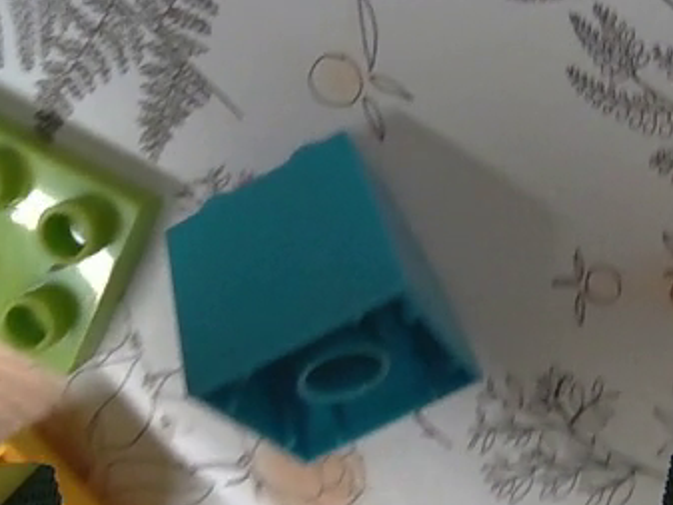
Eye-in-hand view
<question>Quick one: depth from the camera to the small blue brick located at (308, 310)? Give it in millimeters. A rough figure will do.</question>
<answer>I'd estimate 97 millimeters.</answer>
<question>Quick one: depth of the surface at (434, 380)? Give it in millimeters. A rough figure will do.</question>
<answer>I'd estimate 116 millimeters.</answer>
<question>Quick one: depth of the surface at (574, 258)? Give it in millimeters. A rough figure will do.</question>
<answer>I'd estimate 121 millimeters.</answer>
